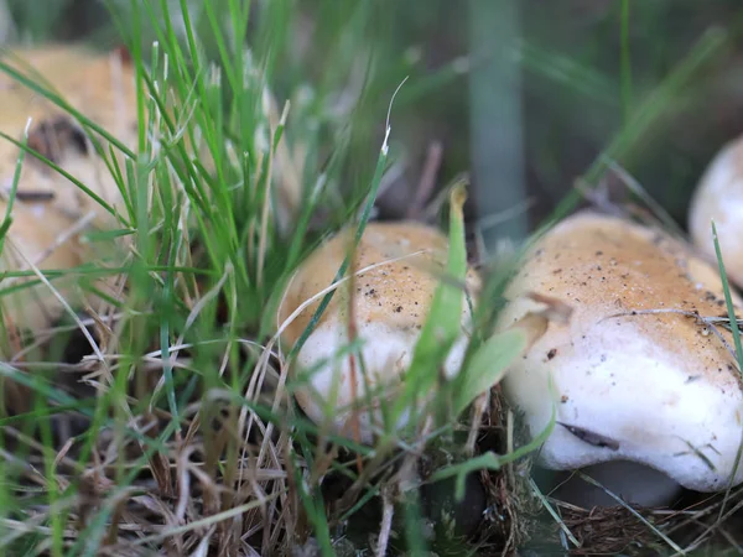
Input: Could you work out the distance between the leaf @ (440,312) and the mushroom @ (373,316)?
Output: About 35 millimetres, straight-line.
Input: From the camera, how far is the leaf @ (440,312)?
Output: That's 269 millimetres.
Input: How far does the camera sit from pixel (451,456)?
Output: Maybe 288 millimetres.
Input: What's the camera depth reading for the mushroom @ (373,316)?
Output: Roughly 300 millimetres.
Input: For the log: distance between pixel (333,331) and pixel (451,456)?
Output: Straight line: 46 millimetres.
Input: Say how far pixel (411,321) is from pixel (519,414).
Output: It comes to 39 millimetres.
